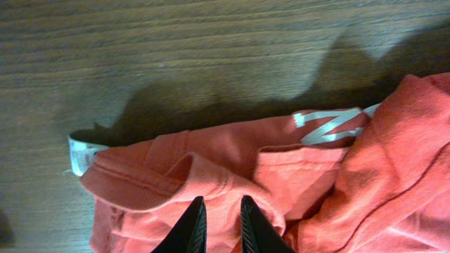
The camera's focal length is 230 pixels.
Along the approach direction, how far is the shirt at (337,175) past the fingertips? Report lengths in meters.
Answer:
0.045 m.
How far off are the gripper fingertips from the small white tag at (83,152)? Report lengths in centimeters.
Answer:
12.2 cm.
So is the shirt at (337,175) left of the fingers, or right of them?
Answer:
Right.
